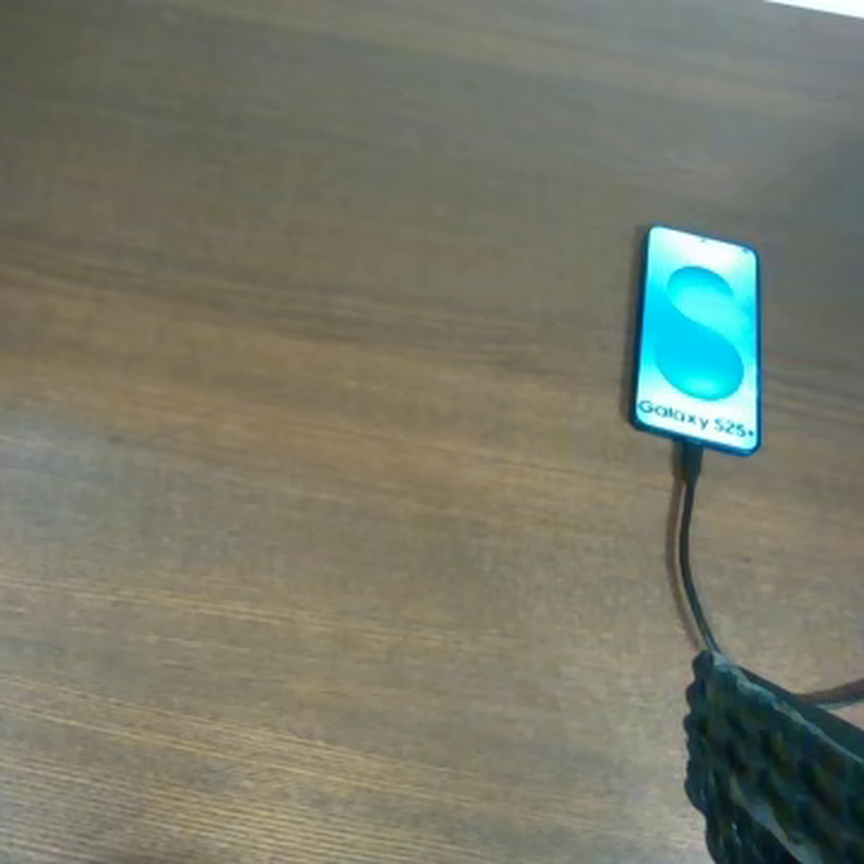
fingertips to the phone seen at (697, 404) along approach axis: 348 millimetres
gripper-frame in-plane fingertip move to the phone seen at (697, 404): 217 millimetres right, 114 millimetres down
